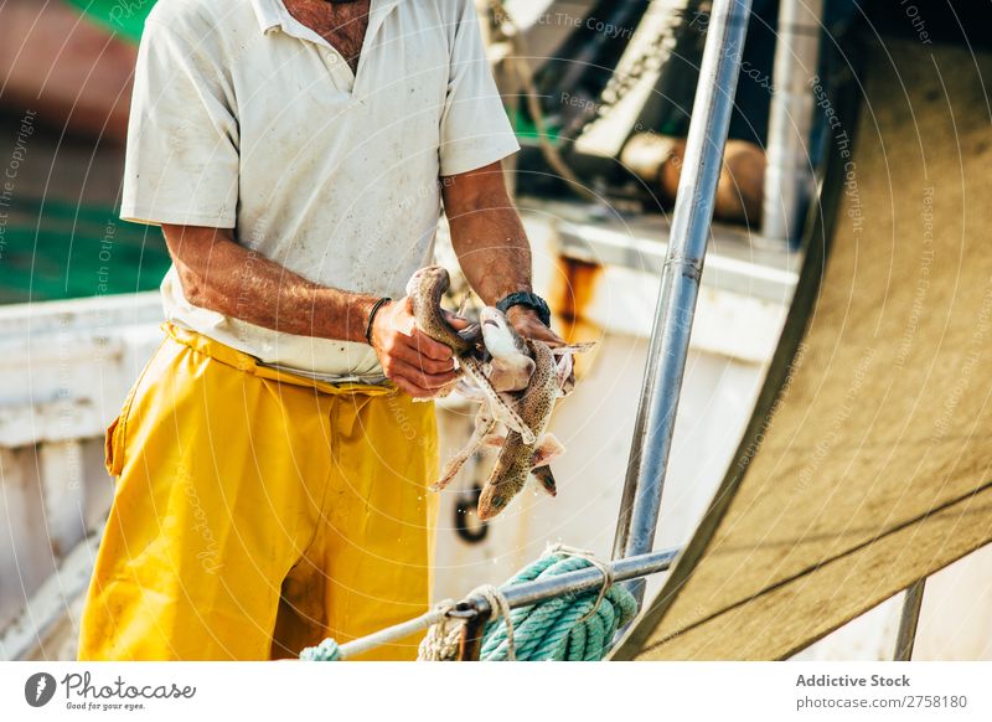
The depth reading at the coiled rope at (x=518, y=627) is 2.19 metres.
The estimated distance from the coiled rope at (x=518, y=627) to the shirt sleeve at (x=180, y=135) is 0.80 metres.
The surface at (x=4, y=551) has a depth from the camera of 3.29 metres.
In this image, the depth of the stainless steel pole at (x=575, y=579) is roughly 2.17 metres.
